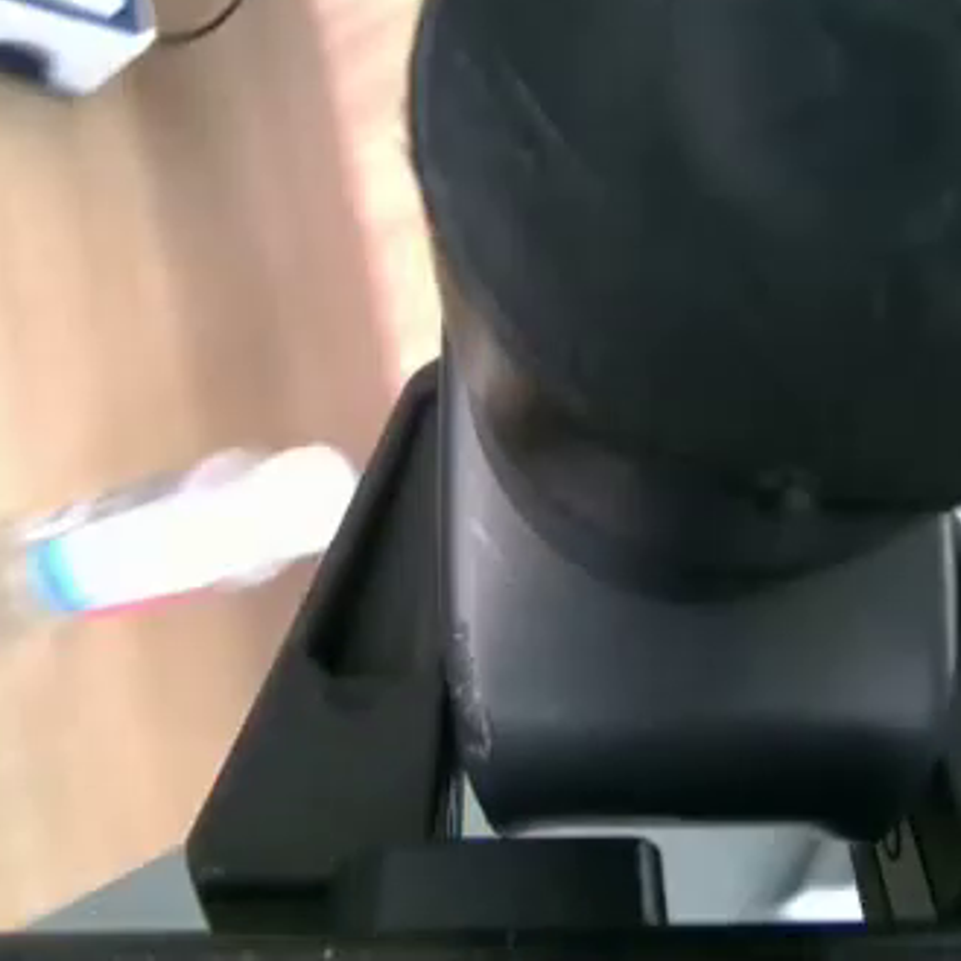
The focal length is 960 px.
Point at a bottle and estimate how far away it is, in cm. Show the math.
Location: (176, 538)
Edge pixels: (181, 473), (201, 591)
Apparent size = √((201 - 181)² + (591 - 473)²) = 120 px
Physical size ≈ 4.7 cm
Distance = focal length × physical size / apparent size = 960 × 4.7 / 120 = 37.6 cm
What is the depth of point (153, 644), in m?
0.531
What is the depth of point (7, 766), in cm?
45.0
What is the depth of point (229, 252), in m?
0.653
